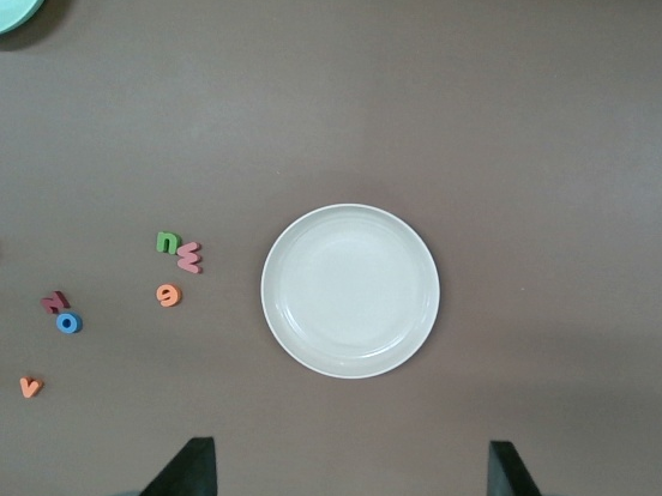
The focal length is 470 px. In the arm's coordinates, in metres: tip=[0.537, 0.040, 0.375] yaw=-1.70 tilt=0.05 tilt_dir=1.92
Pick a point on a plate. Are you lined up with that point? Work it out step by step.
Plate: at (350, 283)
Spot straight below the gripper: (389, 288)
Error right in the image ≈ -0.045 m
Error up in the image ≈ 0.006 m
Image right, in the arm's axes = (cos(yaw), sin(yaw)) = (cos(-1.70), sin(-1.70)) = (-0.129, -0.992)
Image up, in the arm's axes = (-sin(yaw), cos(yaw)) = (0.992, -0.129)
Move = error right × image right + error up × image up = -0.045 × (-0.129, -0.992) + 0.006 × (0.992, -0.129) = (0.012, 0.044) m
New position = tip + move = (0.537, 0.040) + (0.012, 0.044) = (0.549, 0.084) m
Distance to move = √(0.012² + 0.044²) = 0.046 m
Lined up (within 0.02 m)? 0.046 ≥ 0.02, so no
